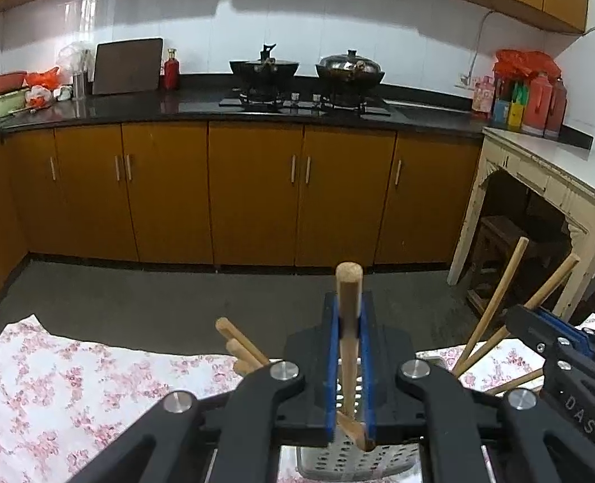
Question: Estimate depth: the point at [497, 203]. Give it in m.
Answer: 1.4m

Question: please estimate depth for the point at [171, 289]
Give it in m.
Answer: 1.5m

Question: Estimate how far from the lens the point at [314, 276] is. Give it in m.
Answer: 1.7m

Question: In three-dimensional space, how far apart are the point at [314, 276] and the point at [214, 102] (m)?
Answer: 0.9m

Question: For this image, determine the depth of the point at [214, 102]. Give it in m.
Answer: 1.4m

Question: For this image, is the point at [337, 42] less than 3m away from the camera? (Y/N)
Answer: Y

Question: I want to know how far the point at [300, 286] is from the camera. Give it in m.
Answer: 1.6m

